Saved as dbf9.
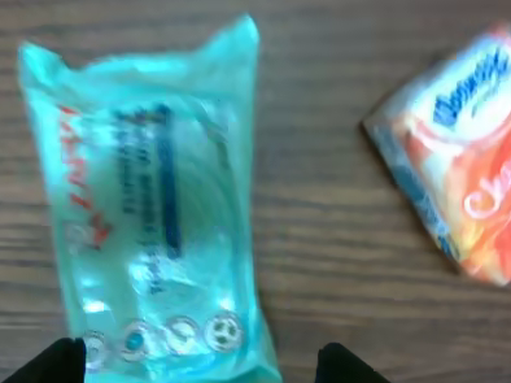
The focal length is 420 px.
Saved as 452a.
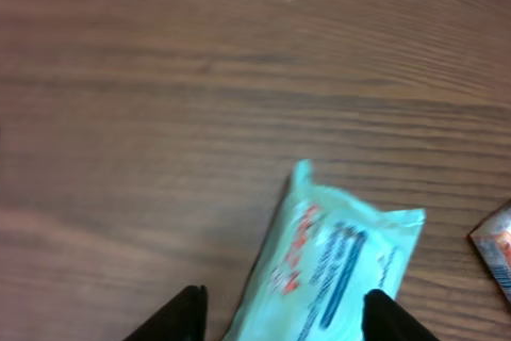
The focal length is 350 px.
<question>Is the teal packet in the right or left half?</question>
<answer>right</answer>
